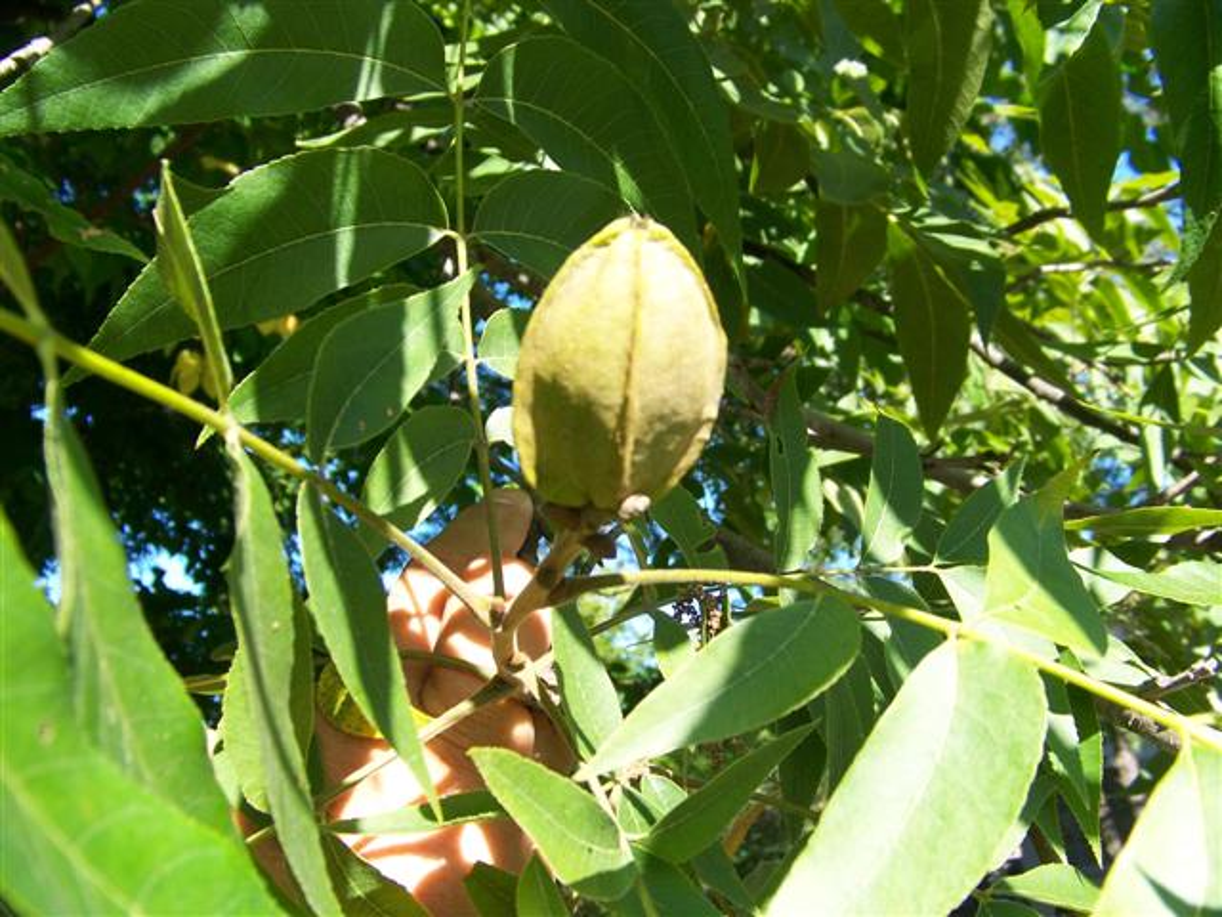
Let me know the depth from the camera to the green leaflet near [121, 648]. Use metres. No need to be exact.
0.32
